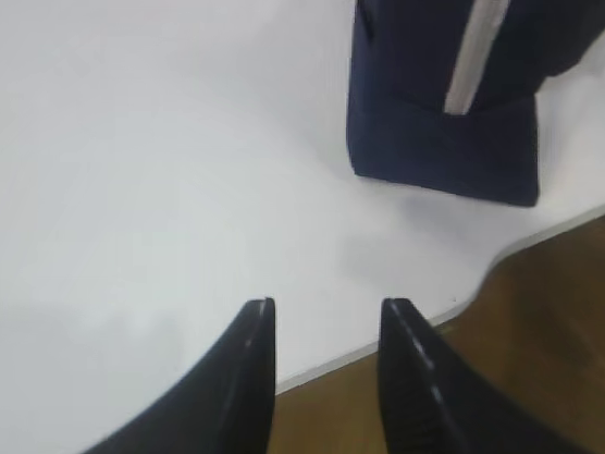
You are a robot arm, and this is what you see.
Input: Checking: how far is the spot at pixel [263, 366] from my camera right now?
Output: The estimated depth of the spot at pixel [263, 366] from the camera is 10.2 cm.
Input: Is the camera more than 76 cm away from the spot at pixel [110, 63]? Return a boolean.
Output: false
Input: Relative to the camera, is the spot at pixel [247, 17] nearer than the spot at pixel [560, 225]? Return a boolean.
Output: false
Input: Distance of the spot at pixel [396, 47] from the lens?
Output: The estimated depth of the spot at pixel [396, 47] from the camera is 27.7 cm.
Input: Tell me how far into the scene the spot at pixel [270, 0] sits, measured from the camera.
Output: The distance from the camera to the spot at pixel [270, 0] is 57.0 cm.
